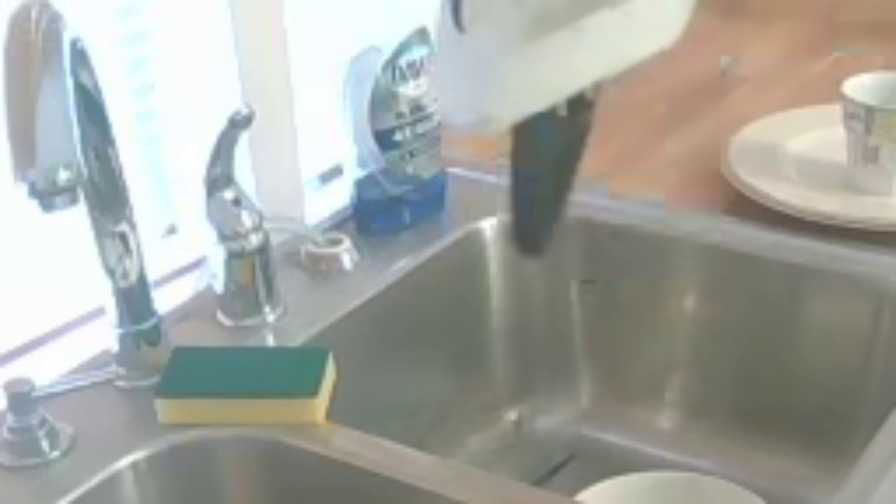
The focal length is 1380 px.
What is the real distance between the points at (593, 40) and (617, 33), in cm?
2.4
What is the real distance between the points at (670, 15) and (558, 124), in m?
0.098
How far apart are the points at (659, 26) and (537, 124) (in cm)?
9.3
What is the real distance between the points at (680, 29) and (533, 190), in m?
0.125
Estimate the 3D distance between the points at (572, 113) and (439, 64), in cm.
10.5
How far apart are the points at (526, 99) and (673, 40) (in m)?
0.145
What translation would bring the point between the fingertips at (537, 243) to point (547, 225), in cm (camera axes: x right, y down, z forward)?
0.5, -0.6, -2.3
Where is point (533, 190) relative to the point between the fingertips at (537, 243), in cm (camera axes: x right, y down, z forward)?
-0.3, -2.3, -3.2
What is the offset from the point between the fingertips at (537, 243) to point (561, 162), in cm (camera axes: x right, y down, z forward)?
1.2, -3.6, -4.1
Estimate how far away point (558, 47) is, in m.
0.653
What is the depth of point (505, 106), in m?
0.636
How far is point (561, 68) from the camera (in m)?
0.664
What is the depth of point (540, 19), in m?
0.634
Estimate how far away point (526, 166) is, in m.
0.723
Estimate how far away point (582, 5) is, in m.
0.661
